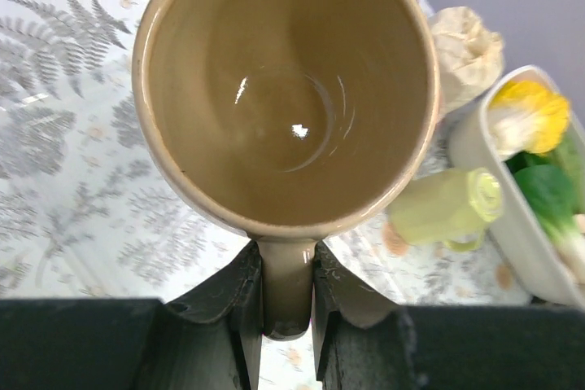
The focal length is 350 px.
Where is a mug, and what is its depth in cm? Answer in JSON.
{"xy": [286, 85], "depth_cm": 15.3}
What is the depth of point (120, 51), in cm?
33.4
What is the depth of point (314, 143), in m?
0.160
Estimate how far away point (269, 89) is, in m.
0.152
